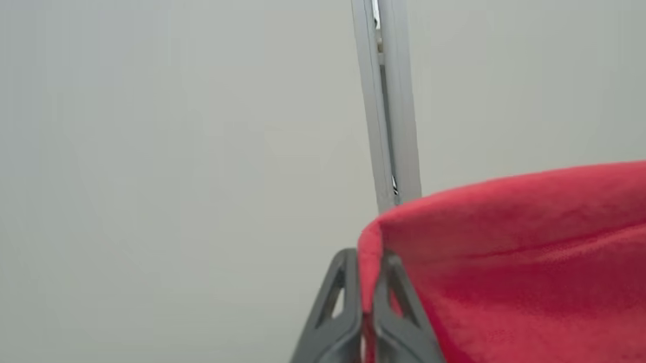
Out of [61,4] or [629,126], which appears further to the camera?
[629,126]

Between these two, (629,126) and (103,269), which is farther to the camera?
(629,126)

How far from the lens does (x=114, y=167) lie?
2.009ft

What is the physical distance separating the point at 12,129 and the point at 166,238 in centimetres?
23.1

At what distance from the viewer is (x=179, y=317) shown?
640 mm

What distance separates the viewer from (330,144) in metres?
0.652

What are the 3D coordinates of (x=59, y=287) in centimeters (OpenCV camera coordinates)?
(-36.3, 14.7, 61.2)

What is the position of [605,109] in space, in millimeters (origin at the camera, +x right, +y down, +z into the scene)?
(486, -127, 690)

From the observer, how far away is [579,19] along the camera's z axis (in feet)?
2.199

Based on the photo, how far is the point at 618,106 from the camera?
0.691 m

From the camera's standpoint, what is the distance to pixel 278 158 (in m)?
0.643

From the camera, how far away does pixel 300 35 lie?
0.633m

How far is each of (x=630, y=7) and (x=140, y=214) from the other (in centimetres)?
83.9

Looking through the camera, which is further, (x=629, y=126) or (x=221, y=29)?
(x=629, y=126)

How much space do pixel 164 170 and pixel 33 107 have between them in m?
0.172

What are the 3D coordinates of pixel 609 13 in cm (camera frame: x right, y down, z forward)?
(47.2, -28.1, 67.4)

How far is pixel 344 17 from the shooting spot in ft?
2.099

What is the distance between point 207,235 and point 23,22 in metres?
0.347

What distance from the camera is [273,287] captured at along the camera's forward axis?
25.88 inches

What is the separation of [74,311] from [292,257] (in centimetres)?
31.3

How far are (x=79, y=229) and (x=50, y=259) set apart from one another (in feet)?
0.186
